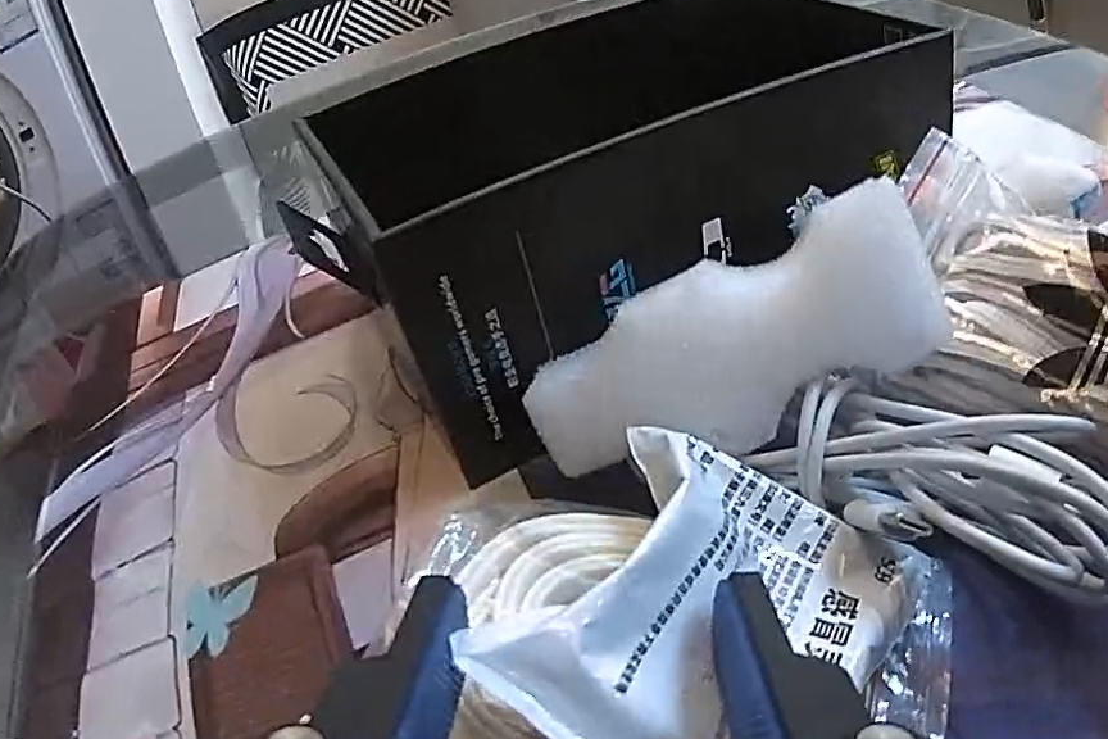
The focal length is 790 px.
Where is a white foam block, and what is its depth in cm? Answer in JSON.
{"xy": [714, 347], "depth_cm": 16.1}
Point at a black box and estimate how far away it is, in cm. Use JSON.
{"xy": [544, 236], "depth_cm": 16.8}
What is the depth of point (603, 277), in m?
0.180
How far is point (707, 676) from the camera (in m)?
0.116
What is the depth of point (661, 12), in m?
0.266
